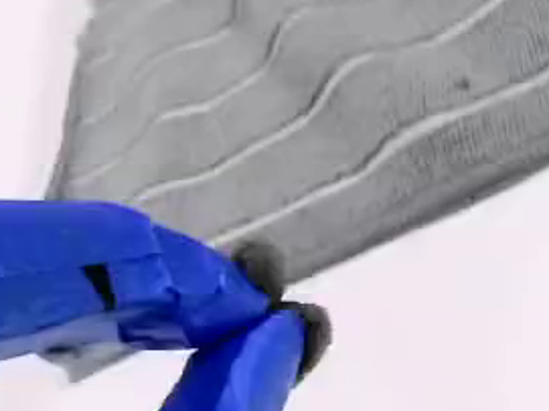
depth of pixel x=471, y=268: 6.9 inches.
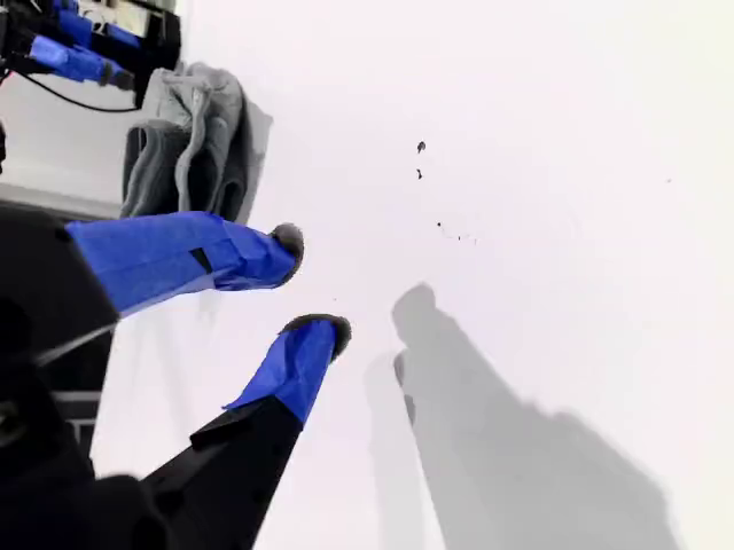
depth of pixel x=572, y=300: 4.3 inches.
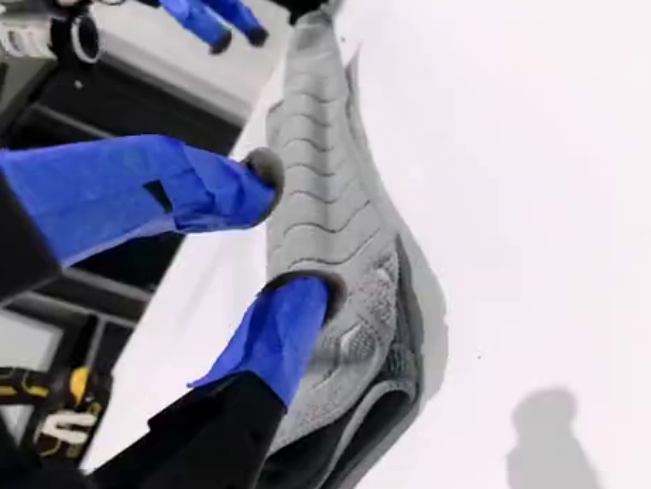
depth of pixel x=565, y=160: 7.4 inches.
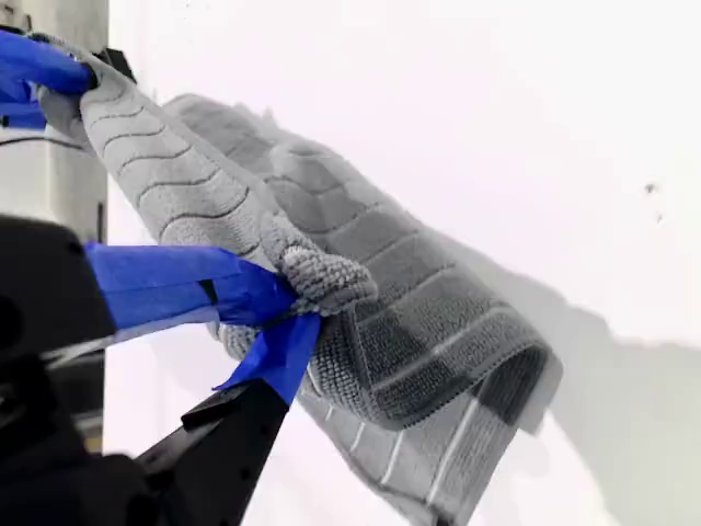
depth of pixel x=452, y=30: 8.0 inches.
